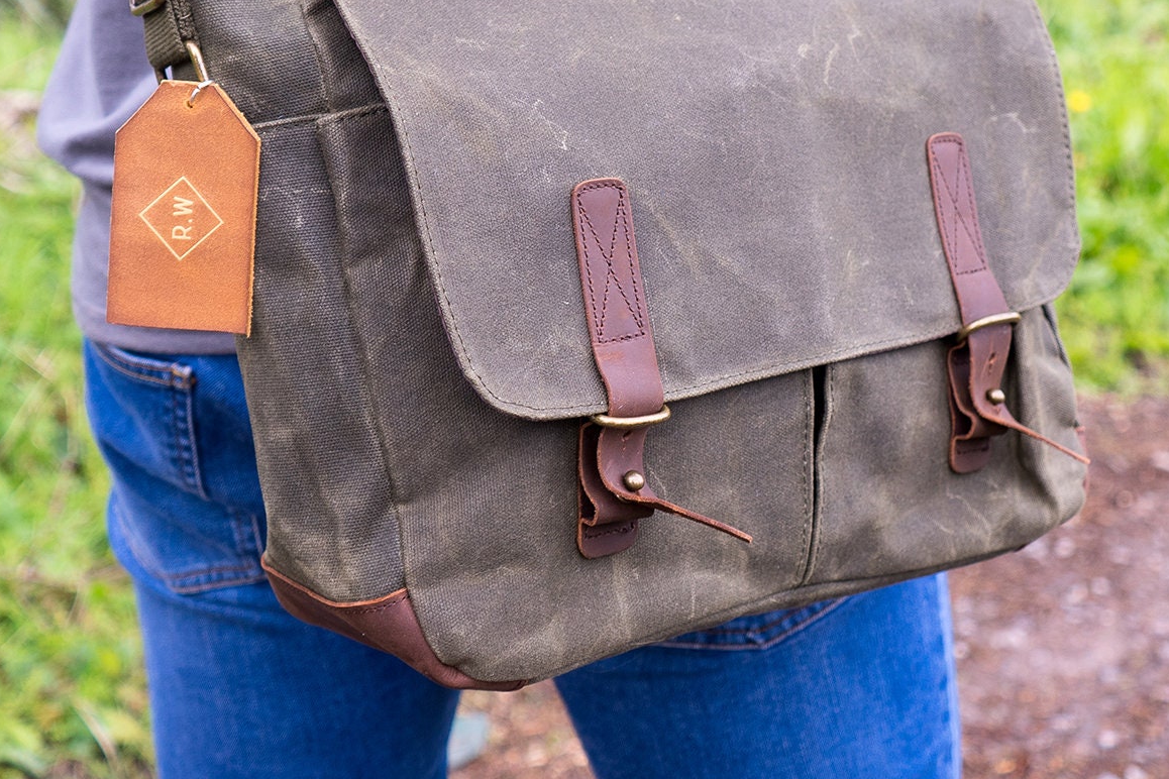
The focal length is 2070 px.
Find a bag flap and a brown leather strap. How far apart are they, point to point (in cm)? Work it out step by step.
Bag flap: pixel (708, 125), depth ≈ 93.8 cm
Brown leather strap: pixel (621, 375), depth ≈ 90.3 cm
Gap across the image ≈ 11.6 cm
Depth gap = 93.8 − 90.3 = 3.5 cm
Straight-line distance = √(gap across the image² + depth gap²) = √(11.6² + 3.5²) = 12.1 cm
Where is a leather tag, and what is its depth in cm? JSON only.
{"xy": [185, 215], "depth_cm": 88.1}
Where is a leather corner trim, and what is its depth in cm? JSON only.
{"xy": [376, 630], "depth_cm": 88.0}
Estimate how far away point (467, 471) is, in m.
0.890
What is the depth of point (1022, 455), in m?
1.037
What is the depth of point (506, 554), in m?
0.892
